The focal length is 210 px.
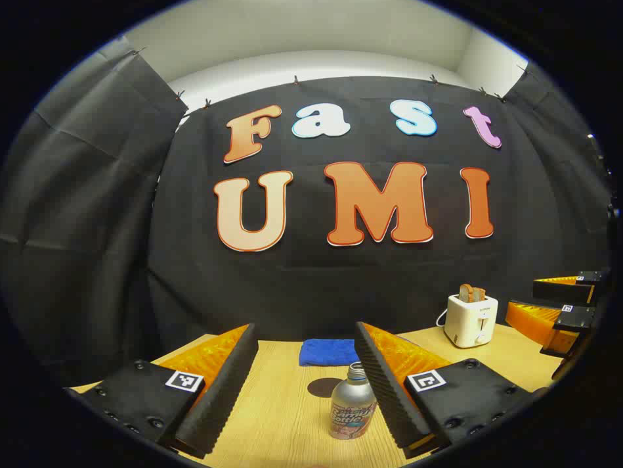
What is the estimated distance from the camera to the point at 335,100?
718mm

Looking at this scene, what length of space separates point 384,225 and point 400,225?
5.4cm

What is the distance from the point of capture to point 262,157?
2.352 ft

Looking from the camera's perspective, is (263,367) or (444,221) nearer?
(263,367)

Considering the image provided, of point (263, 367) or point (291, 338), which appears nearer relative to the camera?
point (263, 367)

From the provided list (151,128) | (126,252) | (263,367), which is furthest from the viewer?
(151,128)

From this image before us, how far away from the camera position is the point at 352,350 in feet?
1.58

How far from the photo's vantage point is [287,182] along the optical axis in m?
0.66

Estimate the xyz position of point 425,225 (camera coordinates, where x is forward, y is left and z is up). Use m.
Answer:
(0.614, -0.371, 0.032)

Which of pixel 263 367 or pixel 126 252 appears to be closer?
pixel 263 367

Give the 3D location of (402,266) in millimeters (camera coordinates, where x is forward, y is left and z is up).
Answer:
(615, -291, -115)

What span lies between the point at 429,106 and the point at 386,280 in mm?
864

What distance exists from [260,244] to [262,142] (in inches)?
18.00

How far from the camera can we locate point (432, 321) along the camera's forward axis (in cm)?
62.0

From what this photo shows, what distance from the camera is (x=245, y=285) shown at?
62.9 cm

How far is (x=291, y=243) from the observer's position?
629 millimetres

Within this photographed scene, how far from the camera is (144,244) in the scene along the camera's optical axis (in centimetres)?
66.8

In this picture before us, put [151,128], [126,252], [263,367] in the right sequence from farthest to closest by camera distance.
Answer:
[151,128], [126,252], [263,367]

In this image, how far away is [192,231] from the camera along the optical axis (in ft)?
2.26

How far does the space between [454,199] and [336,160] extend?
463mm

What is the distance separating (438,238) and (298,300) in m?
0.52

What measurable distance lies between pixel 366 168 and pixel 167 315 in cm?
95.9

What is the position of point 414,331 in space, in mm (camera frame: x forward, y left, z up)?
(616, -377, -395)
